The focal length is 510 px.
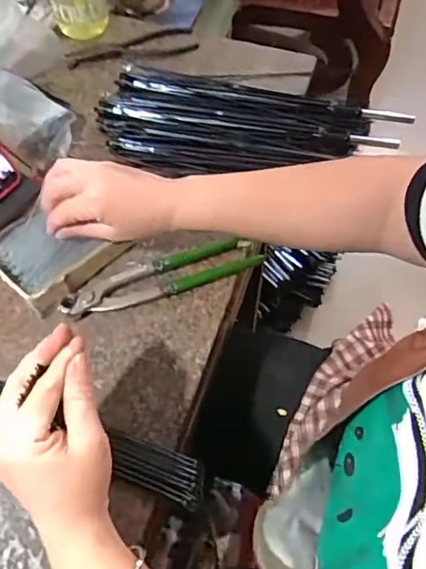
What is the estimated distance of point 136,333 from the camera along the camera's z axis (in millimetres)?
486

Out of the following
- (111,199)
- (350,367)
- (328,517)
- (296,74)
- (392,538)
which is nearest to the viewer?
(392,538)

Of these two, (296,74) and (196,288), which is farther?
(296,74)

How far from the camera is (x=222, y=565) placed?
1.08 meters

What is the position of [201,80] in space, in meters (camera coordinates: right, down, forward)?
(-0.014, -0.253, 0.631)

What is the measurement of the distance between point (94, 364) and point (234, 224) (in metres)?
0.18

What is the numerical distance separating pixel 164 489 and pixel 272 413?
21.7cm

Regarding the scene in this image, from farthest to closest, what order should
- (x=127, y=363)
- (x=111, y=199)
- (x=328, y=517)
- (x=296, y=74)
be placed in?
(x=296, y=74), (x=127, y=363), (x=111, y=199), (x=328, y=517)

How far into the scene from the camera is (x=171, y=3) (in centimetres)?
82.2

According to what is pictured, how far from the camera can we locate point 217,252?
525 mm

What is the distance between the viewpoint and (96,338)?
1.570 ft

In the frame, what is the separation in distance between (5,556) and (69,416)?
0.522 feet

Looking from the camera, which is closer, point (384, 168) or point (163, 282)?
point (384, 168)

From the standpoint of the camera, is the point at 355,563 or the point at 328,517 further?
the point at 328,517

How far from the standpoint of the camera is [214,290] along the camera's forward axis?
1.662ft

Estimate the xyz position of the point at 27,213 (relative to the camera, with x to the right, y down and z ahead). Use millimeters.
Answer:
(-181, -69, 500)

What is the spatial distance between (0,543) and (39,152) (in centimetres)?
38.4

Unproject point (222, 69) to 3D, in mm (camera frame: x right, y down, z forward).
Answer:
(13, -286, 678)

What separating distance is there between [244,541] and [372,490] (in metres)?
0.92

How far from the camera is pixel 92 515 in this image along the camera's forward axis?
31.5cm

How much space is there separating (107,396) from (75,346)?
0.431 ft

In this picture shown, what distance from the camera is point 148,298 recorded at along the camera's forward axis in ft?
1.62

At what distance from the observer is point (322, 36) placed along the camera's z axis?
137.3cm
